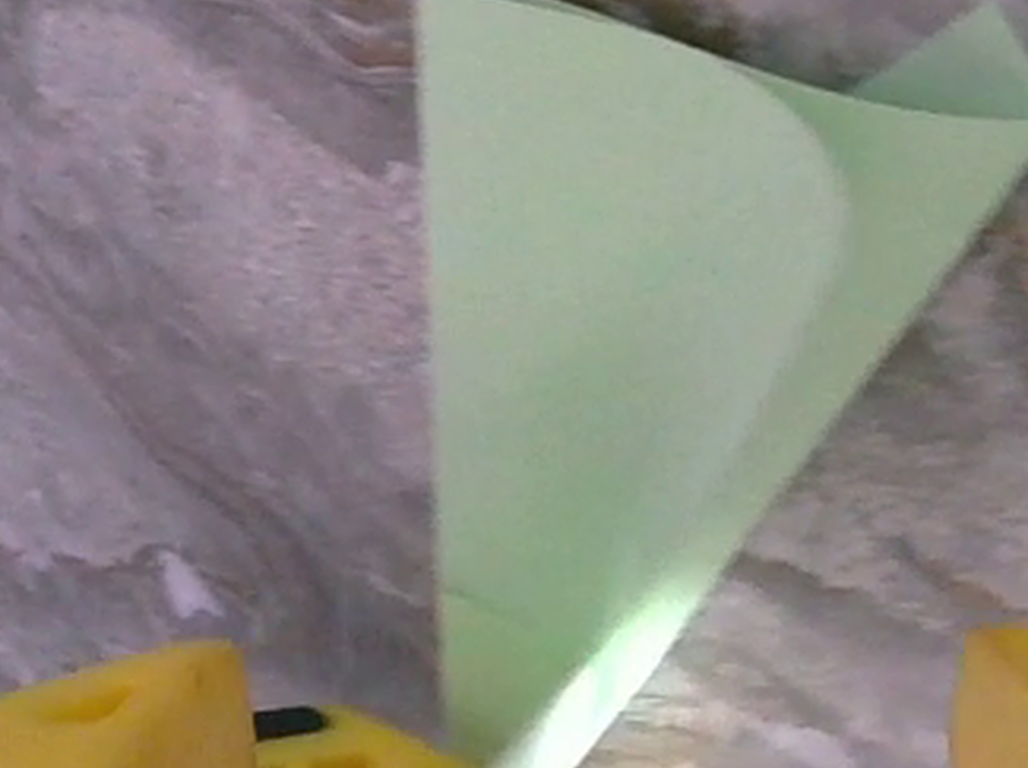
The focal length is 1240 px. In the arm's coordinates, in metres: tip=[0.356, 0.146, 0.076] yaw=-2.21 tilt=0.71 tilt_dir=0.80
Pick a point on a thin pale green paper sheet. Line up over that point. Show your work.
Thin pale green paper sheet: pixel (687, 241)
Where the gripper would land: (958, 388)
Gap right in the image ≈ -0.036 m
Gap up in the image ≈ 0.010 m
Image right, in the arm's axes = (cos(yaw), sin(yaw)) = (cos(-2.21), sin(-2.21)) = (-0.597, -0.803)
Image up, in the arm's axes = (-sin(yaw), cos(yaw)) = (0.803, -0.597)
Move = gap right × image right + gap up × image up = -0.036 × (-0.597, -0.803) + 0.010 × (0.803, -0.597) = (0.030, 0.023) m
New position = tip + move = (0.356, 0.146) + (0.030, 0.023) = (0.386, 0.169) m
Length of the move = √(0.030² + 0.023²) = 0.038 m
Lined up before the move (within 0.02 m)? 0.038 ≥ 0.02, so no
